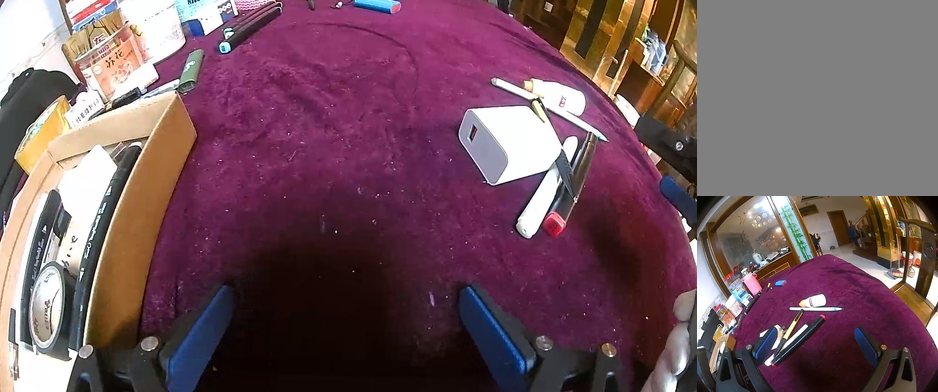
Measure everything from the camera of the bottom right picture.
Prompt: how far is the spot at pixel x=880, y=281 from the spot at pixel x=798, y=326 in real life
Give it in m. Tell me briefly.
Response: The estimated distance from the spot at pixel x=880, y=281 to the spot at pixel x=798, y=326 is 0.247m.

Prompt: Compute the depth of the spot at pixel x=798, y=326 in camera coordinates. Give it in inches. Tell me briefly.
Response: The depth of the spot at pixel x=798, y=326 is 8.0in.

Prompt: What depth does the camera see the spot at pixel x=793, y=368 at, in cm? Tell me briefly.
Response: The spot at pixel x=793, y=368 lies at roughly 12.8cm from the camera.

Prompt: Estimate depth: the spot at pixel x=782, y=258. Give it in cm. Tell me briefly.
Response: The camera is separated from the spot at pixel x=782, y=258 by 106.3cm.

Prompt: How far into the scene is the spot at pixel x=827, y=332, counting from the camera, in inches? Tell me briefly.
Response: In this image, the depth of the spot at pixel x=827, y=332 is roughly 6.6in.

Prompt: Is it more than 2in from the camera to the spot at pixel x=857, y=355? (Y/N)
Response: Y

